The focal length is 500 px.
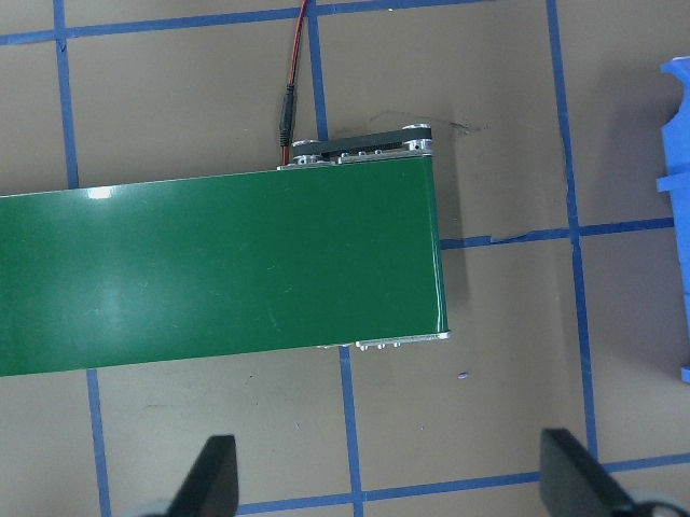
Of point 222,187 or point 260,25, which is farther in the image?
point 260,25

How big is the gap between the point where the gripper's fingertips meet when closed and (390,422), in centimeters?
34.4

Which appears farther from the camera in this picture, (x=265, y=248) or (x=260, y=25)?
(x=260, y=25)

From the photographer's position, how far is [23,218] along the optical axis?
1.335 feet

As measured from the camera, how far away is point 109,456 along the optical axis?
47.9cm

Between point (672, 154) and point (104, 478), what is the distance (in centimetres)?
63.2

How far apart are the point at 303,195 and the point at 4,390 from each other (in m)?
0.35

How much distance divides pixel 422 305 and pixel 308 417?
167 millimetres

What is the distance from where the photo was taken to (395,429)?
0.49 meters

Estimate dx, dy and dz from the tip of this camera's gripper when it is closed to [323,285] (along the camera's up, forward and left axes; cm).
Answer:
(3.4, 25.6, 3.4)

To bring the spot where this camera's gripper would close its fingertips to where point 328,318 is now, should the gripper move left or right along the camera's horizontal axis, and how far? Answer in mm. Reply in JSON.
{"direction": "left", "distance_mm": 30}

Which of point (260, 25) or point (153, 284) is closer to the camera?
point (153, 284)

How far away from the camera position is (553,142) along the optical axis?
0.49 metres

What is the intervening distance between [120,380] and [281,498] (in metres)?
0.19

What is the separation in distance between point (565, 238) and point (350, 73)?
265 millimetres

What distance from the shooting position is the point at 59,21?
47.2cm

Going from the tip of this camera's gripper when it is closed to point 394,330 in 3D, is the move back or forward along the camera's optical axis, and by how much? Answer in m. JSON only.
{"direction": "forward", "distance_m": 0.257}

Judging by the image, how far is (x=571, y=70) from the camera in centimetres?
48.8

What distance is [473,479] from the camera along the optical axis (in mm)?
490

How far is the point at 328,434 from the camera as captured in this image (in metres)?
0.48

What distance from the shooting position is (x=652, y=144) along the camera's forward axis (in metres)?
0.49

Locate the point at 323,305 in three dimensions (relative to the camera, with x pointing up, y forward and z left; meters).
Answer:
(-0.042, 0.416, 0.023)

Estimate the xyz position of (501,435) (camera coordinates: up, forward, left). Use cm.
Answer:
(-17.8, 49.1, -14.8)

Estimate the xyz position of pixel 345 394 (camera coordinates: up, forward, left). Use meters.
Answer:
(-0.136, 0.485, 0.006)

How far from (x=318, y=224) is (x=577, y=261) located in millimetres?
263
